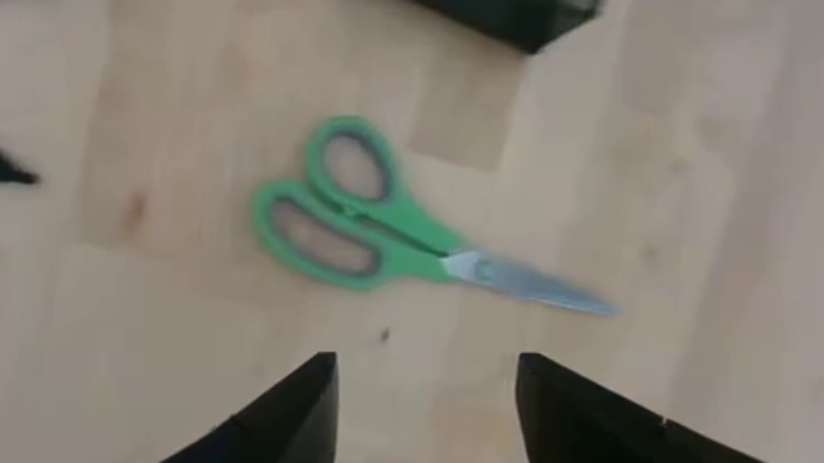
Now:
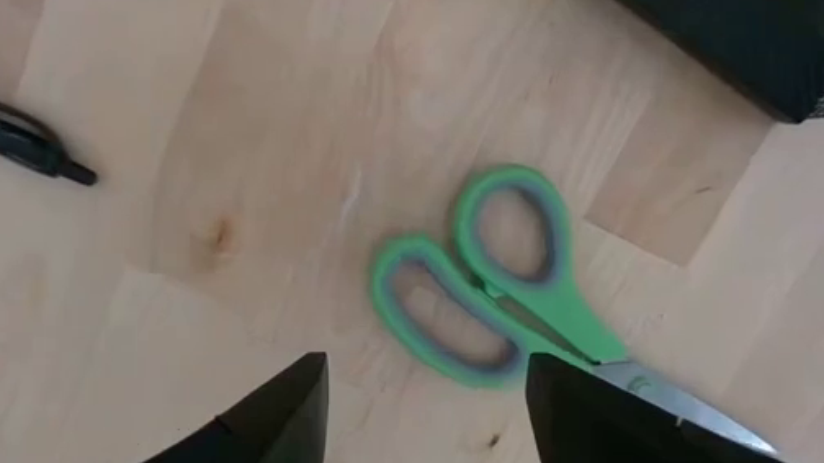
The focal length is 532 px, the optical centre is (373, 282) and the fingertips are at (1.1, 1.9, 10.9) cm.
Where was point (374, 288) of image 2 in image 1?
[261, 226]
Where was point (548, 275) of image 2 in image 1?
[390, 194]
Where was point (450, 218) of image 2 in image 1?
[305, 163]
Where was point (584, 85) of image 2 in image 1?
[382, 51]
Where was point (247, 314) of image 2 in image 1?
[169, 264]
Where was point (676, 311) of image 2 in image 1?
[496, 206]
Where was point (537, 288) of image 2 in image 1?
[383, 204]
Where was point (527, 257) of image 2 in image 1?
[371, 184]
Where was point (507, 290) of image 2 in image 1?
[360, 209]
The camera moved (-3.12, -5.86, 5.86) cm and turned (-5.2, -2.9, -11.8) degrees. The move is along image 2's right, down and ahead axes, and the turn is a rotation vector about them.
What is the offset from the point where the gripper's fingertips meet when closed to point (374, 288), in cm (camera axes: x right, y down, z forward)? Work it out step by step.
In image 1: (261, 226)
Lens distortion: small
Without the rotation = (261, 226) rotated by (5.2, 2.9, 11.8) degrees = (306, 158)
Shift in y = 158 - 288 = -130 px
Pixels from centre = 158 - 282 = -124 px
Depth = (focal length * move down - pixels from centre * move ahead) / shift = (532 * (-5.86) - (-124) * 5.86) / (-130) = (-3117.52 - (-726.64)) / (-130) = -2390.88 / (-130) = 18.4 cm
Right of the camera = (x - centre x) * depth / focal length = (374 - 373) * 18.4 / 532 = 0.0 cm
Down from the camera = (y - centre y) * depth / focal length = (288 - 282) * 18.4 / 532 = 0.2 cm
From the fingertips = (right, down, depth) - fingertips = (0.0, 0.2, 18.4) - (1.1, 1.9, 10.9) = (-1.1, -1.7, 7.5) cm
Would closing now pinch that exact spot? no
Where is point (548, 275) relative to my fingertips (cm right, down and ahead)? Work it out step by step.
In image 1: (390, 194)
Lens distortion: small
Without the rotation = (390, 194) rotated by (5.2, 2.9, 11.8) degrees = (441, 152)
Shift in y = 152 - 275 = -123 px
Pixels from centre = 152 - 282 = -130 px
Depth = (focal length * move down - pixels from centre * move ahead) / shift = (532 * (-5.86) - (-130) * 5.86) / (-123) = (-3117.52 - (-761.8)) / (-123) = -2355.72 / (-123) = 19.2 cm
Right of the camera = (x - centre x) * depth / focal length = (548 - 373) * 19.2 / 532 = 6.3 cm
Down from the camera = (y - centre y) * depth / focal length = (275 - 282) * 19.2 / 532 = -0.3 cm
From the fingertips = (right, down, depth) - fingertips = (6.3, -0.3, 19.2) - (1.1, 1.9, 10.9) = (5.2, -2.2, 8.3) cm
Would closing now pinch that exact spot? no
